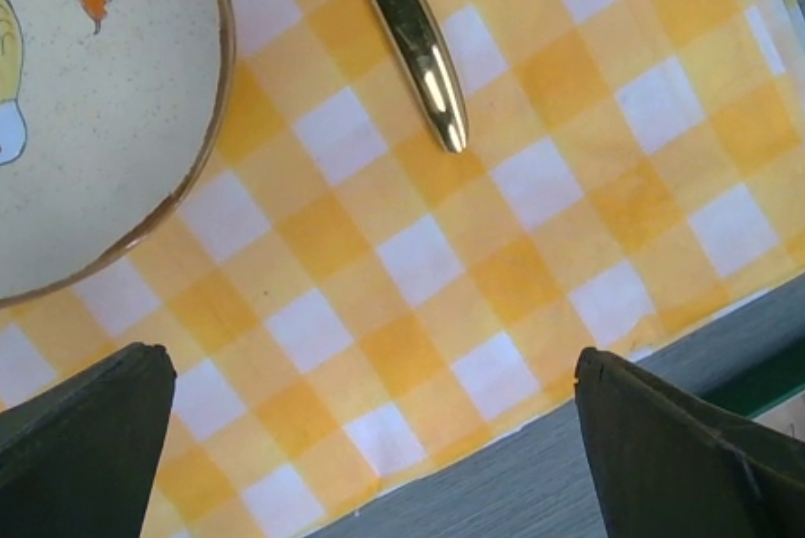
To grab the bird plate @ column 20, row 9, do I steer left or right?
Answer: left
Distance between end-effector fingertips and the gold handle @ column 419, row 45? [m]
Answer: ~0.130 m
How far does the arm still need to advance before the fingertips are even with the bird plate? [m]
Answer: ~0.129 m
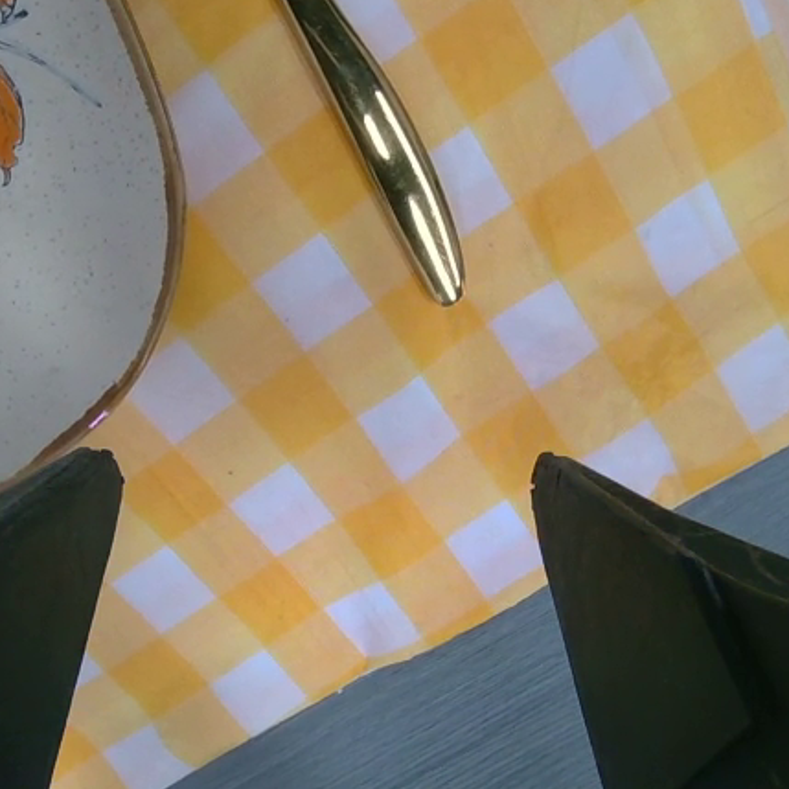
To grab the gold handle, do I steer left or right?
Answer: right
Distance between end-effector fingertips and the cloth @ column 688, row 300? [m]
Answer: ~0.135 m
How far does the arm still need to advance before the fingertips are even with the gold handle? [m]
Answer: ~0.094 m
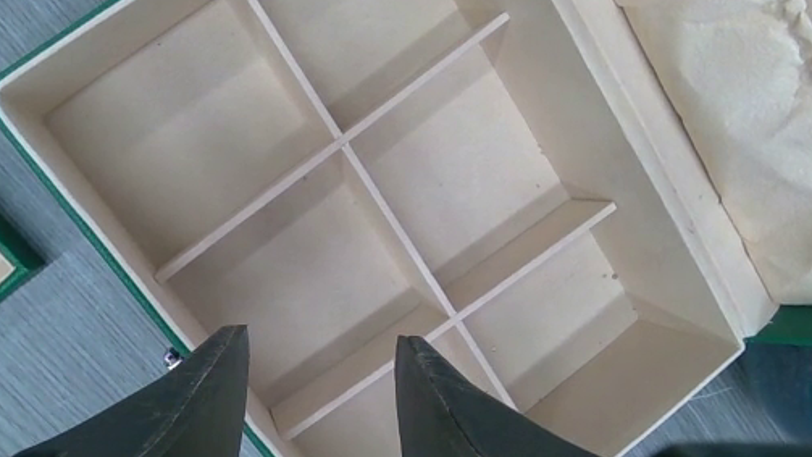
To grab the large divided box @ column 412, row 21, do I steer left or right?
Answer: right
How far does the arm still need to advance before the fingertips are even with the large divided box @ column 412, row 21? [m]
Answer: ~0.159 m
